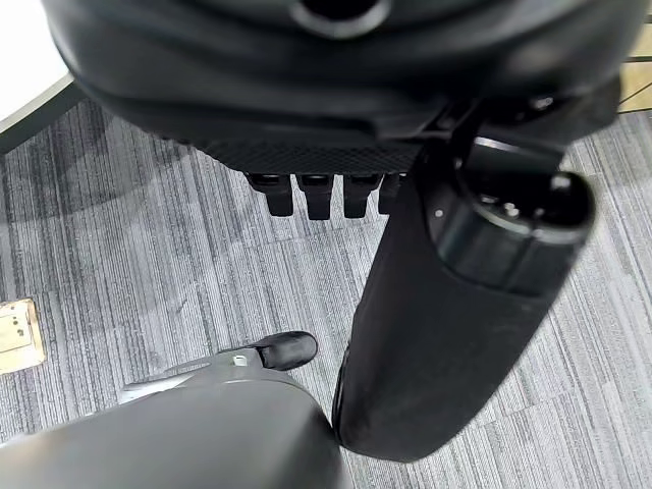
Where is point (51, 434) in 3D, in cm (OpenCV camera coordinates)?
(-6.8, 4.1, 6.9)

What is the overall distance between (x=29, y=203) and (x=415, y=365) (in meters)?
0.803

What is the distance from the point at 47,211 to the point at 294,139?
0.758 m

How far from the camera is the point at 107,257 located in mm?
587

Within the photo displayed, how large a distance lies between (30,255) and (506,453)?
102.6cm

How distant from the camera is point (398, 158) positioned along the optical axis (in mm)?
72

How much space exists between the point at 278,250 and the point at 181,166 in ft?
0.866

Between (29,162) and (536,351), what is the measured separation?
1137 mm

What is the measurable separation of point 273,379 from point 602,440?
0.941 m

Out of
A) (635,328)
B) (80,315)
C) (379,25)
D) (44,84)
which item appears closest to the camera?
(379,25)

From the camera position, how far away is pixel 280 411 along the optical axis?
11.4 cm

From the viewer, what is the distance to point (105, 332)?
0.569 metres

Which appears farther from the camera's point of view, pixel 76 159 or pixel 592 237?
pixel 592 237

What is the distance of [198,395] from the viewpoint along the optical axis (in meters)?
0.114

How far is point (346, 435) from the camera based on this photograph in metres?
0.091

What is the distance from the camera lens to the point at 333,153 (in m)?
0.073

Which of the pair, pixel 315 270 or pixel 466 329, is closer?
pixel 466 329

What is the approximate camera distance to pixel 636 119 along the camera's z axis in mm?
996

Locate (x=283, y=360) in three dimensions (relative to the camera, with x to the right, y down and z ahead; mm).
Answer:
(-116, 201, 592)

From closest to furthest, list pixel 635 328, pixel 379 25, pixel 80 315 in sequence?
pixel 379 25 → pixel 80 315 → pixel 635 328

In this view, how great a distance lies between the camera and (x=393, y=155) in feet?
0.230

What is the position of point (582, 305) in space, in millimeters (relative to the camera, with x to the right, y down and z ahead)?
(597, 124, 778)

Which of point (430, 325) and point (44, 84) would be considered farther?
point (44, 84)
